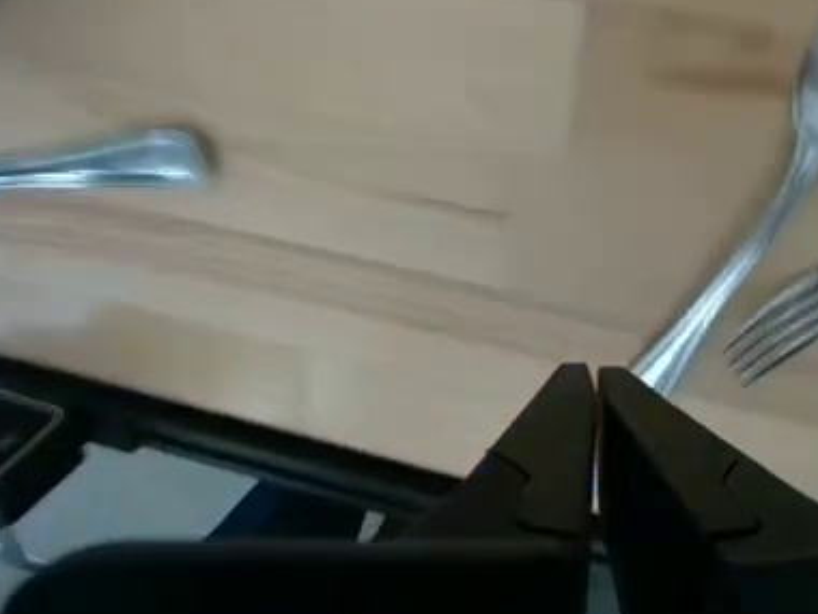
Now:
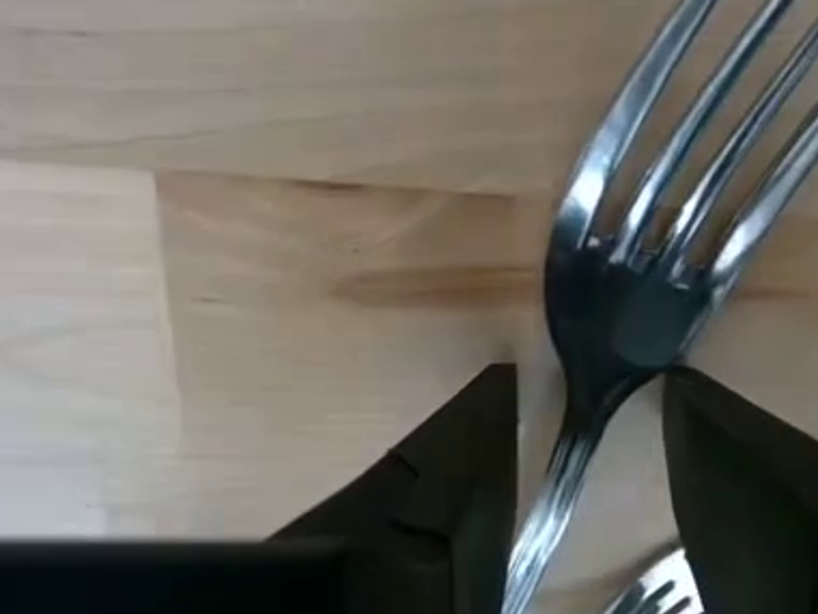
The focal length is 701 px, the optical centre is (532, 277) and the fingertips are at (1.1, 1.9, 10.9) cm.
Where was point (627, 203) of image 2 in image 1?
out of view
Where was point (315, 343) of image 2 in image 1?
[652, 111]
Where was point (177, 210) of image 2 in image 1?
[594, 26]
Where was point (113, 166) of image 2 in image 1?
out of view
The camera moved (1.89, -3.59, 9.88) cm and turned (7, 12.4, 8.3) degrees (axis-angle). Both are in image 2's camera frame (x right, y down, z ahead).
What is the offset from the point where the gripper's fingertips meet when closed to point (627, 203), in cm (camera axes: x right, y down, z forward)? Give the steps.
Match in image 1: out of view, so can't triangulate
Estimated depth ≈ 10.0 cm
Right of the camera = (x - centre x) * depth / focal length = (627 - 532) * 10.0 / 701 = 1.4 cm
Down from the camera = (y - centre y) * depth / focal length = (203 - 277) * 10.0 / 701 = -1.1 cm
From the fingertips = (right, down, depth) - fingertips = (1.4, -1.1, 10.0) - (1.1, 1.9, 10.9) = (0.3, -3.0, -0.9) cm
Between the fingers? no
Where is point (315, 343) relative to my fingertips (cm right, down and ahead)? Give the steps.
Match in image 1: (652, 111)
Lens distortion: small
Without the rotation = (652, 111) rotated by (-7, -12.4, -8.3) degrees = (480, 196)
Shift in x = 480 - 315 = 165 px
Pixels from centre = 480 - 532 = -52 px
Depth = (focal length * move right - pixels from centre * move ahead) / shift = (701 * 1.89 - (-52) * 9.88) / 165 = (1324.89 - (-513.76)) / 165 = 1838.65 / 165 = 11.1 cm
Right of the camera = (x - centre x) * depth / focal length = (315 - 532) * 11.1 / 701 = -3.4 cm
Down from the camera = (y - centre y) * depth / focal length = (343 - 277) * 11.1 / 701 = 1.0 cm
From the fingertips = (right, down, depth) - fingertips = (-3.4, 1.0, 11.1) - (1.1, 1.9, 10.9) = (-4.5, -0.9, 0.2) cm
Between the fingers? maybe
